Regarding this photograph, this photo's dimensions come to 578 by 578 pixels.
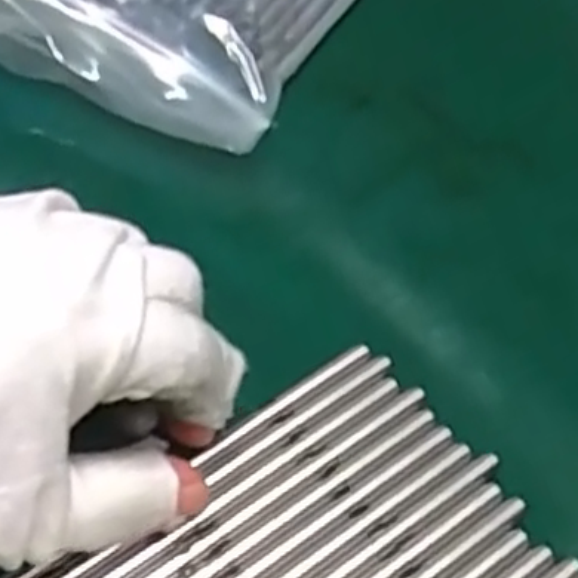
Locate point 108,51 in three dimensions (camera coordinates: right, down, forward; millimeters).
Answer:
(-54, -72, 294)

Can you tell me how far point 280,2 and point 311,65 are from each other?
0.024 meters

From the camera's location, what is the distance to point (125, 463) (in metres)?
0.224

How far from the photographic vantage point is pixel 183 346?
0.724 feet

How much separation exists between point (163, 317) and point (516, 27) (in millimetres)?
199

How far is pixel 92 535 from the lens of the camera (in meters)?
0.219

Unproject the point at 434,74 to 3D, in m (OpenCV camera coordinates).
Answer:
(0.048, -0.072, 0.339)

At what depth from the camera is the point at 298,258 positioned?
31.1 centimetres

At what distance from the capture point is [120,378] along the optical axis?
8.19 inches

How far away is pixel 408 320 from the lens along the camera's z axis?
0.321 metres

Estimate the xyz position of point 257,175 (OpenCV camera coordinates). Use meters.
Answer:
(-0.010, -0.034, 0.297)

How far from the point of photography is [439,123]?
33.2 cm

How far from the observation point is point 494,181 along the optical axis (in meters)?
0.326

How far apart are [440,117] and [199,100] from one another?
0.285 ft

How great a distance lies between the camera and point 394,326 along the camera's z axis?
32.1cm
